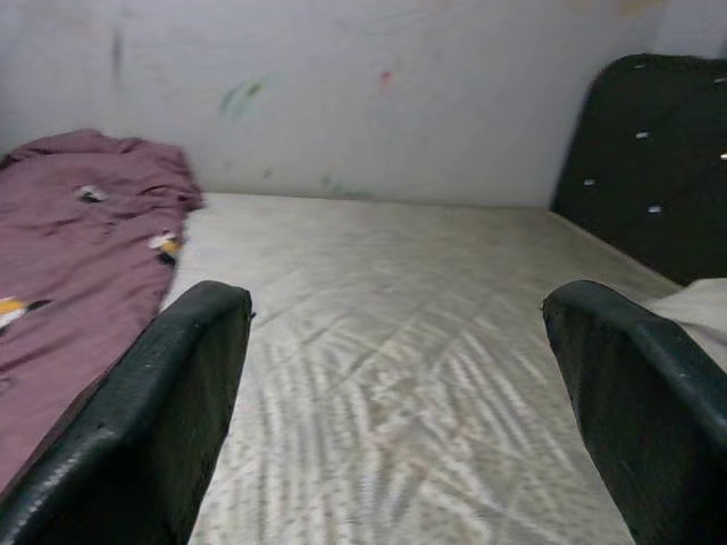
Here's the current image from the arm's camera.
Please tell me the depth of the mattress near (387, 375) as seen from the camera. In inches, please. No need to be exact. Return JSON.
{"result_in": 29}
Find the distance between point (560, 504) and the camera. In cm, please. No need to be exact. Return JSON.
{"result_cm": 56}
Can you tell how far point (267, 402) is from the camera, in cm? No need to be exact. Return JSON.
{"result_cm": 64}
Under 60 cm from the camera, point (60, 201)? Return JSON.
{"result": false}
